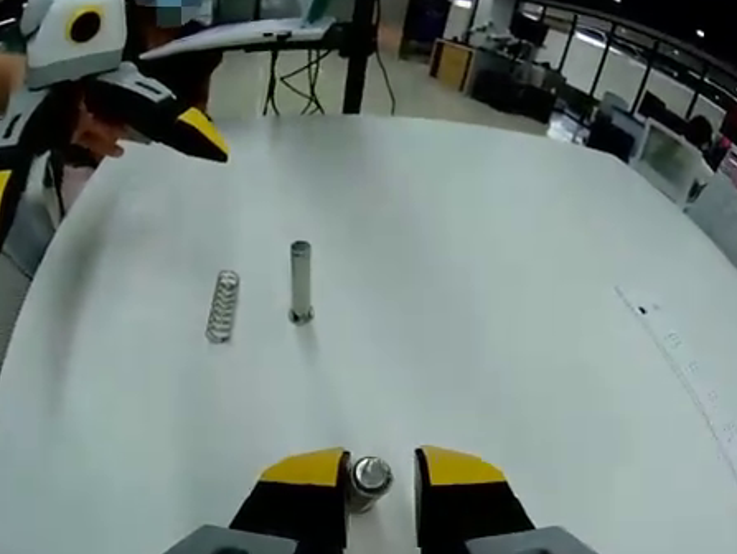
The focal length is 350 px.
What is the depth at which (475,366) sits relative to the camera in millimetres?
216

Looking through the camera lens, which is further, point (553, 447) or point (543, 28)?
point (543, 28)

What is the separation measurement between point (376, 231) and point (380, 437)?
187 mm

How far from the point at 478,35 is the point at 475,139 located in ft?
18.75

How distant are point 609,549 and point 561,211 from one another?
40.3cm

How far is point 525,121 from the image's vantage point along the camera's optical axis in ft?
14.11

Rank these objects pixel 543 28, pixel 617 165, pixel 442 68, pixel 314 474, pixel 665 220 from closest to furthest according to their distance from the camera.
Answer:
pixel 314 474, pixel 665 220, pixel 617 165, pixel 543 28, pixel 442 68

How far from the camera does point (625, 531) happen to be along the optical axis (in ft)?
0.42

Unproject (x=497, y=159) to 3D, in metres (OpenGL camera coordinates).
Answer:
(0.204, 0.191, -0.512)

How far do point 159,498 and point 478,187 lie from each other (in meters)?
0.44

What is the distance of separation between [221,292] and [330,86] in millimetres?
3647

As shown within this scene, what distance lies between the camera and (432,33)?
4893 mm

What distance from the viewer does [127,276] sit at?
231mm

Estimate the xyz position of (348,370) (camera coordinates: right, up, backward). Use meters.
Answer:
(-0.012, -0.055, -0.203)

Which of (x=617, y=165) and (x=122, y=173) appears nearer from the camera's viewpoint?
(x=122, y=173)

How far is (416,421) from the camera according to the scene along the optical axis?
0.18 m

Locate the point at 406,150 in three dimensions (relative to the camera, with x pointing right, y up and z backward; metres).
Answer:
(0.053, 0.178, -0.469)

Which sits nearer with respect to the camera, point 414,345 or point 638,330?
point 414,345

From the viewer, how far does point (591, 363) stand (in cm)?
22.9

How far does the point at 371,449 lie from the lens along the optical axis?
16.8cm

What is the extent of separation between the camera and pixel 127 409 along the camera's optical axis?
15.6 centimetres

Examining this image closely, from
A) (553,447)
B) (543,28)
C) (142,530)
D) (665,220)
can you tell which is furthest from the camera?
(543,28)

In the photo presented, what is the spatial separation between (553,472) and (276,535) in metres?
0.17
